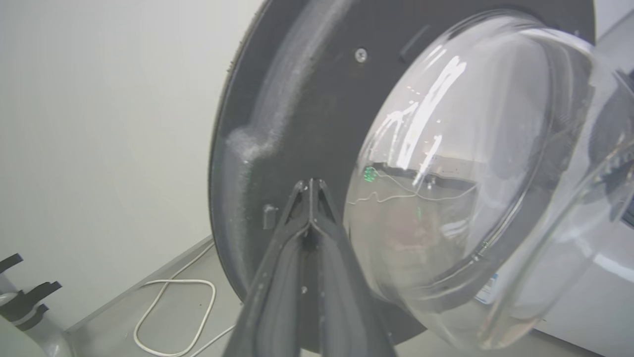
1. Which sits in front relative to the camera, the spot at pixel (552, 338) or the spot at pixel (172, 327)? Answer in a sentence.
Comparing the spot at pixel (552, 338) and the spot at pixel (172, 327), the smaller distance from the camera belongs to the spot at pixel (552, 338).
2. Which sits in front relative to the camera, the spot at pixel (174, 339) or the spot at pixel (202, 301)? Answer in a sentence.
Comparing the spot at pixel (174, 339) and the spot at pixel (202, 301), the smaller distance from the camera belongs to the spot at pixel (174, 339).
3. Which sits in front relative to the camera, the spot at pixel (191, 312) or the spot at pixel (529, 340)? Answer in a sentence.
Comparing the spot at pixel (191, 312) and the spot at pixel (529, 340), the smaller distance from the camera belongs to the spot at pixel (529, 340).
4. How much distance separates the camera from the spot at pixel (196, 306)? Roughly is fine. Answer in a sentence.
The spot at pixel (196, 306) lies at roughly 0.81 metres from the camera.
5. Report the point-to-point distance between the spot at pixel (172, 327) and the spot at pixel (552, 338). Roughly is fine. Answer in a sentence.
Between the spot at pixel (172, 327) and the spot at pixel (552, 338), the distance is 1.02 metres.
